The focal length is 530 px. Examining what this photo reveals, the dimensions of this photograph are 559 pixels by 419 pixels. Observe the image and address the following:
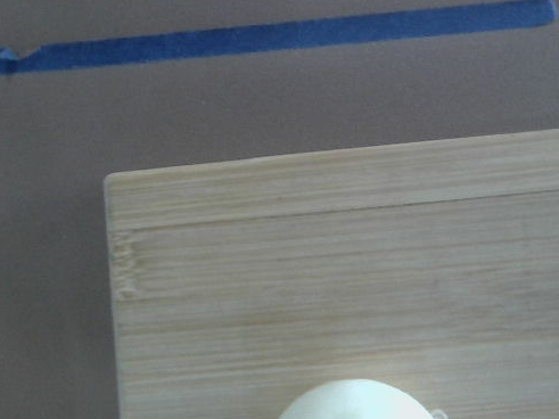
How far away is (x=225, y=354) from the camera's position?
0.17m

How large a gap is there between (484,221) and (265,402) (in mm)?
91

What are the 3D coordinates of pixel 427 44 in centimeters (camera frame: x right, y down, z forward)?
(5.3, -5.9, 18.6)

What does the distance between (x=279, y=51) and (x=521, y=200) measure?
0.320ft

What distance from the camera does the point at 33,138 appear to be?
194mm

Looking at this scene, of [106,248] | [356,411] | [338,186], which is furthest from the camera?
[106,248]

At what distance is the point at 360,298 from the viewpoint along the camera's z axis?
171 millimetres

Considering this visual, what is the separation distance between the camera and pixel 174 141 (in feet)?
0.63

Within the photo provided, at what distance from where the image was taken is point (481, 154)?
17.0cm

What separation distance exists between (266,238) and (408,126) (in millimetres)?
65

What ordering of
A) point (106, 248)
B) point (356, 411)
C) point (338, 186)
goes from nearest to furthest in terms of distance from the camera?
point (356, 411) < point (338, 186) < point (106, 248)

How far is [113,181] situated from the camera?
0.18m

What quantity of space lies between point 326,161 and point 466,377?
82 millimetres

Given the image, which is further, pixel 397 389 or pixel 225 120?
pixel 225 120

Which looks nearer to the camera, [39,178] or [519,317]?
[519,317]

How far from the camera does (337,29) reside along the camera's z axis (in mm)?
188

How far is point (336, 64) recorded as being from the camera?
18.8 centimetres

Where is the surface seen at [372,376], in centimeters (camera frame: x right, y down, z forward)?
(3.0, 5.3, 17.1)

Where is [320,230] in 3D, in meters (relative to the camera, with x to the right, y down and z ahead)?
(0.013, 0.007, 0.172)

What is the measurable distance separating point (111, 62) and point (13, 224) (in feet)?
0.23

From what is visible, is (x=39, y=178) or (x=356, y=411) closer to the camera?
(x=356, y=411)

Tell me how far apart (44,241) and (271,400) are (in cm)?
9.9

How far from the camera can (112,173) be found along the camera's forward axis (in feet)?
0.59
